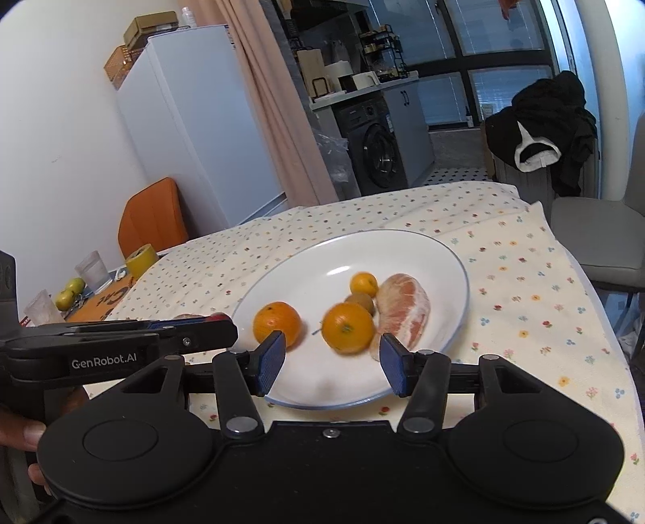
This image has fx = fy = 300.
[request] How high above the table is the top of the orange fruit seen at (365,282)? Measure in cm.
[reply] Its top is 2.8 cm up.
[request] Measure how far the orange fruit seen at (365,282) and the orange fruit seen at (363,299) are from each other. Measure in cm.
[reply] I'd say 1.9 cm.
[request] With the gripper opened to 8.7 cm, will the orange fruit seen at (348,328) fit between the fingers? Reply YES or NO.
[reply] YES
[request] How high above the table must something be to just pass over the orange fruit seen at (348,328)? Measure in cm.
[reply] It reaches 3.7 cm.
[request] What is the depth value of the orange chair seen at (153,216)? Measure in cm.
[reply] Close to 114.9 cm.
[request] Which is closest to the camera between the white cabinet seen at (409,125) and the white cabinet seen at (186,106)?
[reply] Closer: the white cabinet seen at (186,106)
